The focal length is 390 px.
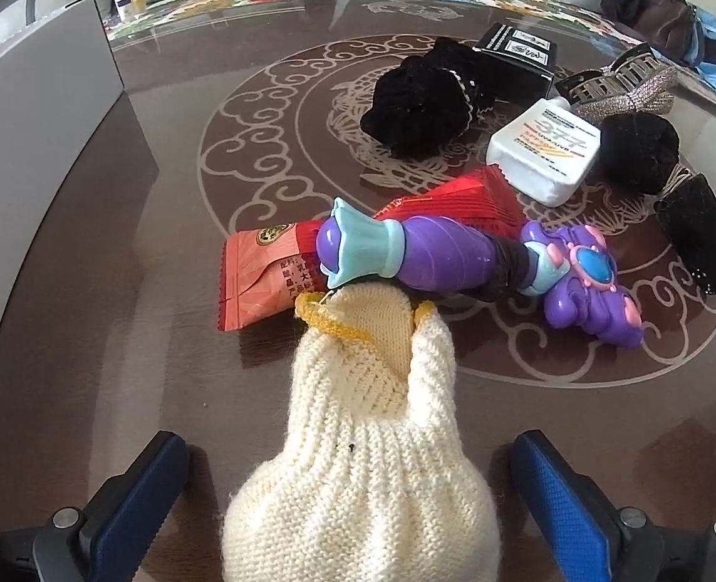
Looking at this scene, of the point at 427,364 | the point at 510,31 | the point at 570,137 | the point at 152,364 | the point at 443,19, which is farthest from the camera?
the point at 443,19

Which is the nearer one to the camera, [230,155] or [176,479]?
[176,479]

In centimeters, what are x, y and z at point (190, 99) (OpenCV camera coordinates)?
(-11.7, -14.0, 23.4)

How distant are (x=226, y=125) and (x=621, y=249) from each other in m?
0.228

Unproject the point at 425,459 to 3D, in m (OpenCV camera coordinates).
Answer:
(0.014, 0.035, 0.075)

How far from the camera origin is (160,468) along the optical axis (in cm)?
8.7

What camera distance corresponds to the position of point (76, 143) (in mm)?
199

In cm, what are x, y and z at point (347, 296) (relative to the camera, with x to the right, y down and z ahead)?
(-0.3, 0.1, 11.0)

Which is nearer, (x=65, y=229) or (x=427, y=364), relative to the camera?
(x=427, y=364)

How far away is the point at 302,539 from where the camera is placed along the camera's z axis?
0.062 m

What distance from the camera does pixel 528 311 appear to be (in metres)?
0.139

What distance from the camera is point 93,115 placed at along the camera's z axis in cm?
21.5

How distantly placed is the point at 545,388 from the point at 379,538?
0.285ft

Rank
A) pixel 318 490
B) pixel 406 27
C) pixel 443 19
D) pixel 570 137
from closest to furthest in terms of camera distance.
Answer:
pixel 318 490 → pixel 570 137 → pixel 406 27 → pixel 443 19

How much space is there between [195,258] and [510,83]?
22.2cm

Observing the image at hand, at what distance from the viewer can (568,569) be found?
62 millimetres

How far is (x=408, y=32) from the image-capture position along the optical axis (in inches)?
12.14

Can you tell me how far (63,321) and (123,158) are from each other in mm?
116

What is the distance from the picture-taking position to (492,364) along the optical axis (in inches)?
4.97

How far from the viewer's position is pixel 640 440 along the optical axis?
0.357 feet

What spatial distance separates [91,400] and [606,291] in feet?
0.641

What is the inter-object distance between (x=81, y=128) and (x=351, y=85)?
191 mm

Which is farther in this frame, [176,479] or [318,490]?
[176,479]
